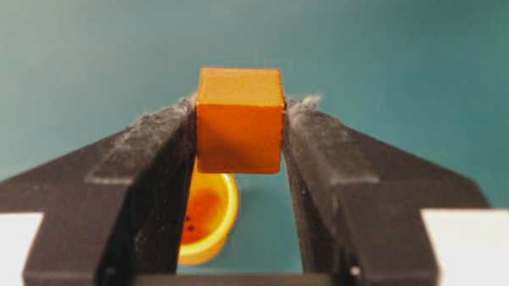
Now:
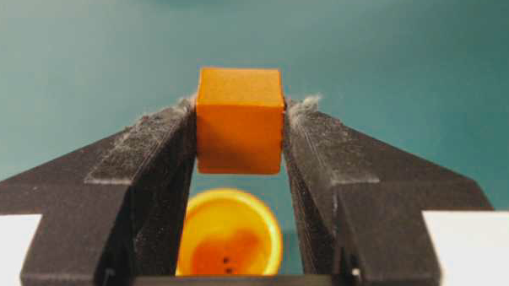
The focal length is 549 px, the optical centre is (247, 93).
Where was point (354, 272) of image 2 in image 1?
on the gripper
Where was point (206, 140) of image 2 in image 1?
moved
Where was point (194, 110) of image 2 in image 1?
on the gripper
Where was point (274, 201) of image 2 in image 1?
hidden
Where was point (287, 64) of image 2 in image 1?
[238, 36]
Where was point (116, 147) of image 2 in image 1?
on the gripper
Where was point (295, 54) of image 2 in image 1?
[245, 26]
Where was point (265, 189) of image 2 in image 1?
hidden
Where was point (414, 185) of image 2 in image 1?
on the gripper
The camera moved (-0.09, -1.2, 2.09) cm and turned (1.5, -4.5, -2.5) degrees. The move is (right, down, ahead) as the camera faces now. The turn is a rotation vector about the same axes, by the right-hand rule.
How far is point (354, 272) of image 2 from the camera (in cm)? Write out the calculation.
In image 1: it moves with the camera, so can't triangulate
Depth by eye: about 8.1 cm
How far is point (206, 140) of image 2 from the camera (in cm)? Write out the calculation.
In image 1: it moved, so can't triangulate
Depth by eye: about 14.5 cm
